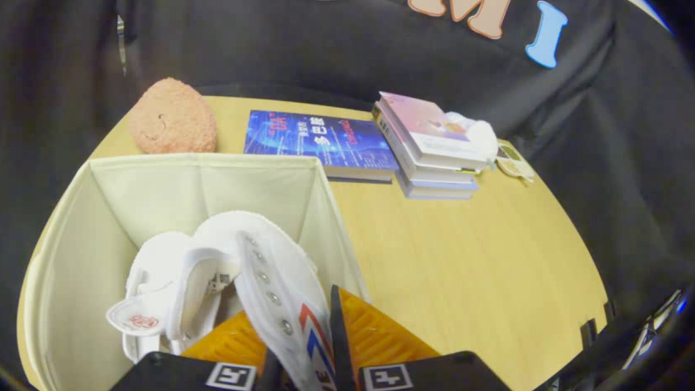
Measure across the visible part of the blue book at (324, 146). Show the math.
True span ≈ 26.0 cm
Endpoints: (246, 137), (393, 155)
Span in the image = √((393 − 246)² + (155 − 137)²) = 148 px
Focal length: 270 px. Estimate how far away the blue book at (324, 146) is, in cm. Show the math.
Distance = focal length × true span ÷ span in the image = 270 × 26.0 ÷ 148 = 47.4 cm
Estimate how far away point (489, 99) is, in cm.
75.1
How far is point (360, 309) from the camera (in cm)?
11.7
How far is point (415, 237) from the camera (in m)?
0.399
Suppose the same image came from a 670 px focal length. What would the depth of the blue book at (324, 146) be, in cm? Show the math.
Distance = focal length × true span ÷ span in the image = 670 × 26.0 ÷ 148 = 117.7 cm
